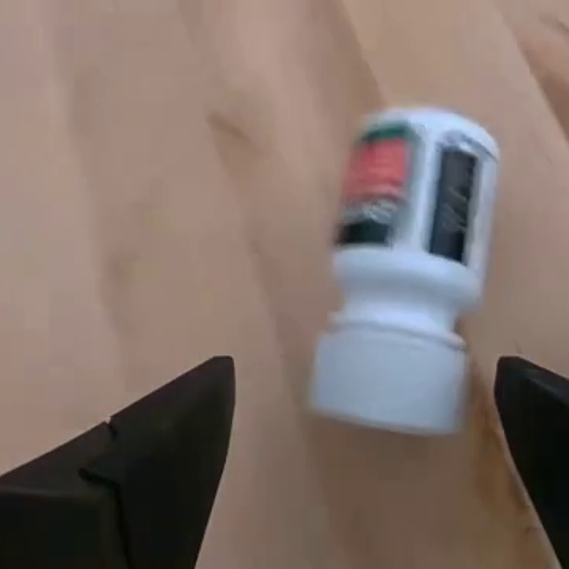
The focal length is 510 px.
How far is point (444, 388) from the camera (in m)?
0.101
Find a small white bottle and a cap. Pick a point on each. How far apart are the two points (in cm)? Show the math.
Small white bottle: pixel (419, 182), depth ≈ 10.6 cm
Cap: pixel (388, 370), depth ≈ 10.1 cm
Difference in the image plane ≈ 3.9 cm
Depth difference = 10.6 − 10.1 = 0.5 cm
Total distance = √(difference in the image plane² + depth difference²) = √(3.9² + 0.5²) = 3.9 cm
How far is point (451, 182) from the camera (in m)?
0.106
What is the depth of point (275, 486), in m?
0.134
